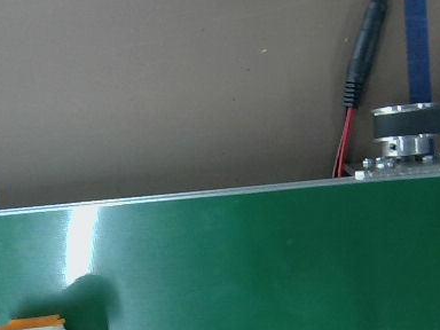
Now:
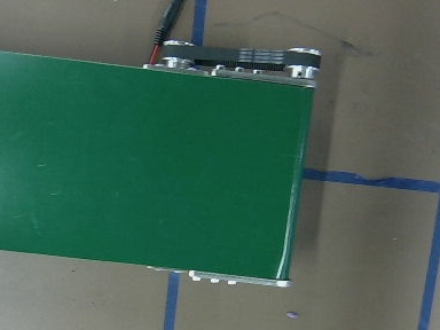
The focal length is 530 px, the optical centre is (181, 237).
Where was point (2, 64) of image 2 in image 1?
[110, 223]
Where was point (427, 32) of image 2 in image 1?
out of view
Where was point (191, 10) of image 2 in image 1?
[402, 32]
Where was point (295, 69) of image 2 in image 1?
out of view
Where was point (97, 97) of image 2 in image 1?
[281, 247]
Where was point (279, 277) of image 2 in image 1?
out of view
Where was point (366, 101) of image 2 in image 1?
out of view
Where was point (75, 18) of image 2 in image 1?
[204, 97]
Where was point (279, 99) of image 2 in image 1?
out of view
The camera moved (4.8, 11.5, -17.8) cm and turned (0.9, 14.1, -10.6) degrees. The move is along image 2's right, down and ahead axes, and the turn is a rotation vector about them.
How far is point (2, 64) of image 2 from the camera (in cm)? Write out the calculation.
In image 1: (110, 223)
Lens distortion: small
Without the rotation = (110, 223) rotated by (-0.9, -14.1, 10.6) degrees = (-26, 204)
Shift in y = 204 − 64 = 140 px
Pixels from centre = 204 − 237 = -33 px
Depth = (focal length × move down − pixels from centre × move ahead) ÷ shift = (530 × 11.5 − (-33) × (-17.8)) ÷ 140 = (6095 − 587.4) ÷ 140 = 5507.6 ÷ 140 = 39.3 cm
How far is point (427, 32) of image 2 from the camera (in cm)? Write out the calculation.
In image 1: out of view, so can't triangulate
Depth ≈ 46.3 cm
